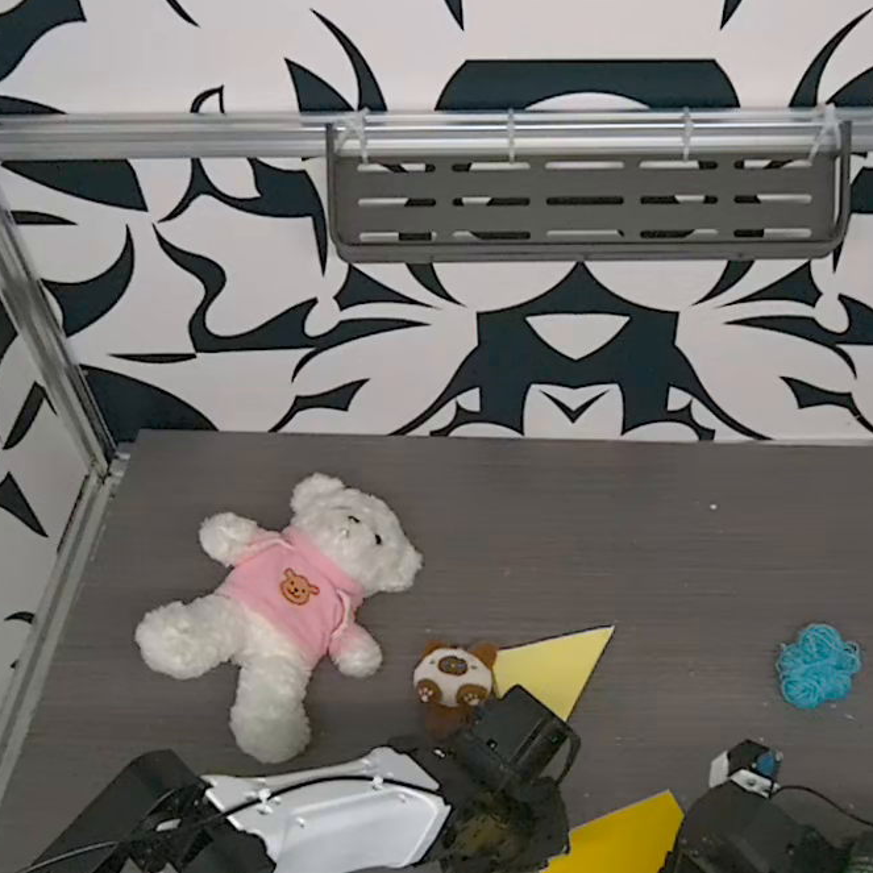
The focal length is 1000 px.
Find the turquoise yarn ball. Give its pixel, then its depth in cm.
(815, 669), 99.9 cm
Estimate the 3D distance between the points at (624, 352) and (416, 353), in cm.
24.2
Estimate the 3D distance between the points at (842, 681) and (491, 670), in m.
0.350
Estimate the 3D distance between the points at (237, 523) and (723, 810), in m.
0.560
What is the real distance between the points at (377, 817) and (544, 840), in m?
0.259
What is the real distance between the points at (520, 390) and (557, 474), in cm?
11.2
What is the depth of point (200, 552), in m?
0.978
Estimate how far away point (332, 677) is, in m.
1.011
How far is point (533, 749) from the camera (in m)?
0.738
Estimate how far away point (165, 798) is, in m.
0.484
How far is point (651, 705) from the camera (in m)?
1.000
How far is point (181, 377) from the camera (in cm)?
118.1
